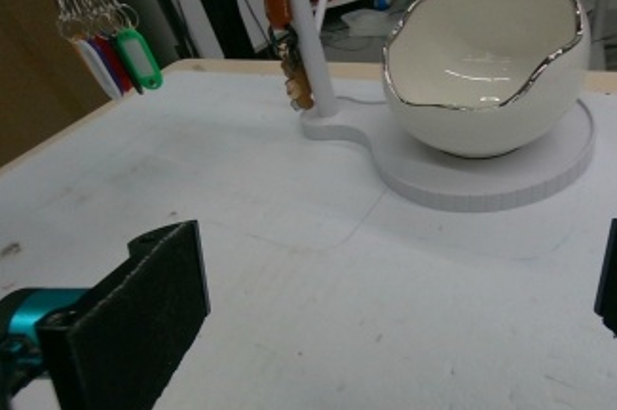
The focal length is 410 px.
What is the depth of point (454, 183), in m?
0.28
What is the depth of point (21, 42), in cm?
150.7
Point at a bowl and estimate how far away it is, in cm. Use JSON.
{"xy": [486, 52], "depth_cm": 31.7}
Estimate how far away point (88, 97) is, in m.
1.73
